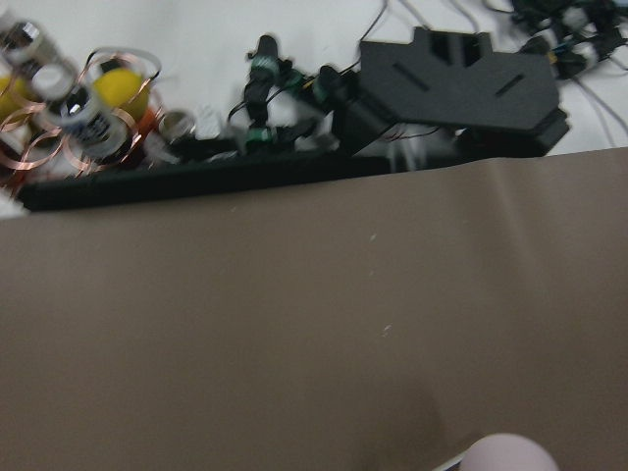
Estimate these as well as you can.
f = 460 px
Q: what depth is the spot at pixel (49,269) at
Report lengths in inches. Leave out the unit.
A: 19.4
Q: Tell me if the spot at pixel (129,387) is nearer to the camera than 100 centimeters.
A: yes
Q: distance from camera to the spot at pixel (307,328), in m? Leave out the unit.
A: 0.478
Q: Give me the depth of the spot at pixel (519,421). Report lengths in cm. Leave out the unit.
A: 45.5
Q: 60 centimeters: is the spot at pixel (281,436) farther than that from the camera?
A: no
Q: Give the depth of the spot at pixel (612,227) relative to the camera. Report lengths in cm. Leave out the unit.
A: 51.2
